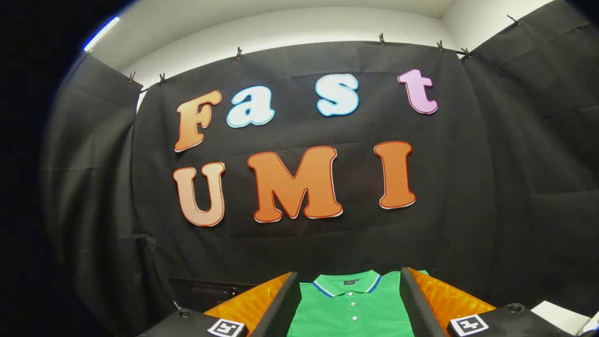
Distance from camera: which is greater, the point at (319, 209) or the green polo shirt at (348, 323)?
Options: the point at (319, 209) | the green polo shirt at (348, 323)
the point at (319, 209)
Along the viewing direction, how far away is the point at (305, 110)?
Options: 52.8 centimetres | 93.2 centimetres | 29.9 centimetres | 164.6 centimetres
93.2 centimetres
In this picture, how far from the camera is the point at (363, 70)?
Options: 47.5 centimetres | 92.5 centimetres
92.5 centimetres
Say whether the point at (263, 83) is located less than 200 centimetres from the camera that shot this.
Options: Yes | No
Yes
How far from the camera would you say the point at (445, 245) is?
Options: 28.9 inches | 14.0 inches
28.9 inches
